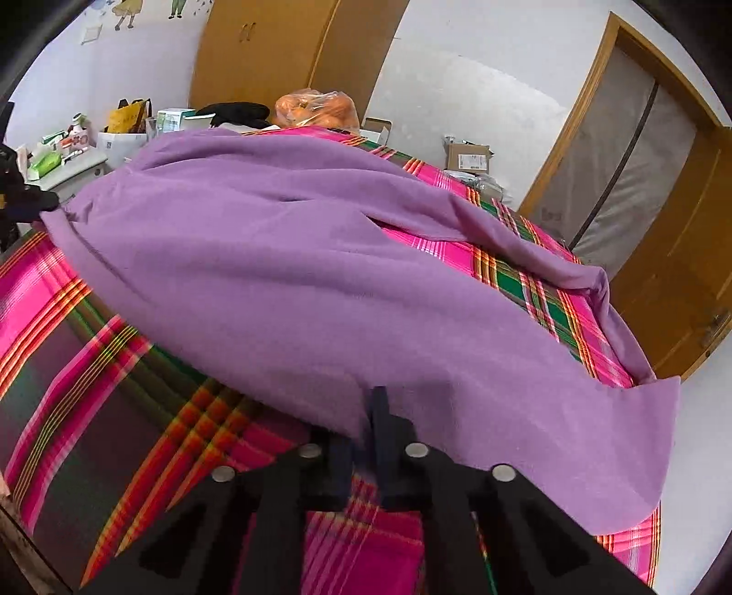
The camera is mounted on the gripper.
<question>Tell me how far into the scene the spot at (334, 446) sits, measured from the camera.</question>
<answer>89 mm.</answer>
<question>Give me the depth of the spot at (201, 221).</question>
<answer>162 mm.</answer>
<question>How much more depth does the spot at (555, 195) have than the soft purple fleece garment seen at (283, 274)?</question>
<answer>1068 mm.</answer>
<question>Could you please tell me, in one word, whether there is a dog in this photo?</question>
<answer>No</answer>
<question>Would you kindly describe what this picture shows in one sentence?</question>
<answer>A dark gripper is in front of a purple piece of cloth spread over a brightly coloured plaid cover, in a room with white walls, a wardrobe and a door.</answer>
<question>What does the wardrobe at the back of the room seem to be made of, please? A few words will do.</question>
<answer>Brown wood</answer>
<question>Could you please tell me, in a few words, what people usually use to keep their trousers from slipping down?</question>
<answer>A belt</answer>
